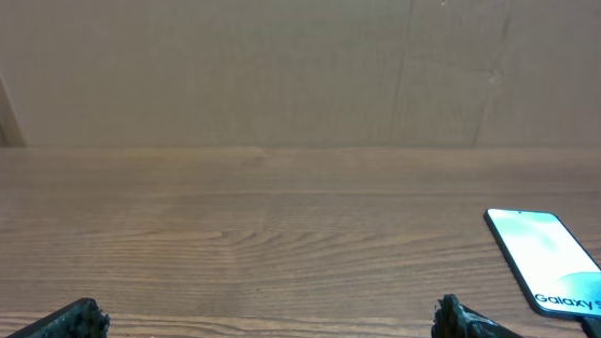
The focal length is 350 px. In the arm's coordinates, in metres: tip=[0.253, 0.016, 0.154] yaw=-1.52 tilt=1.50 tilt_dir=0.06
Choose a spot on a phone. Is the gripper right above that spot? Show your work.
Phone: at (568, 286)
Where the gripper would land: below the picture
Offset right in the picture ≈ 0.265 m
Offset up in the picture ≈ 0.165 m
Picture right, in the arm's axes = (cos(yaw), sin(yaw)) = (cos(-1.52), sin(-1.52)) = (0.051, -0.999)
Picture up, in the arm's axes = (-sin(yaw), cos(yaw)) = (0.999, 0.051)
Move = offset right × picture right + offset up × picture up = 0.265 × (0.051, -0.999) + 0.165 × (0.999, 0.051) = (0.178, -0.256) m
New position = tip + move = (0.253, 0.016) + (0.178, -0.256) = (0.431, -0.240) m
Distance to move = √(0.178² + (-0.256)²) = 0.312 m
Lined up (within 0.02 m)? 0.312 ≥ 0.02, so no
